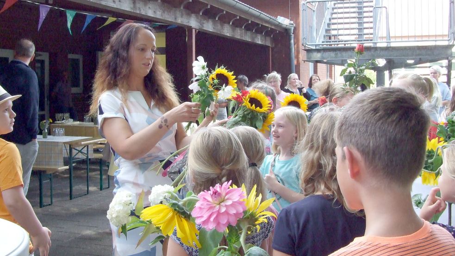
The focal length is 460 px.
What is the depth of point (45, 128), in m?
6.609
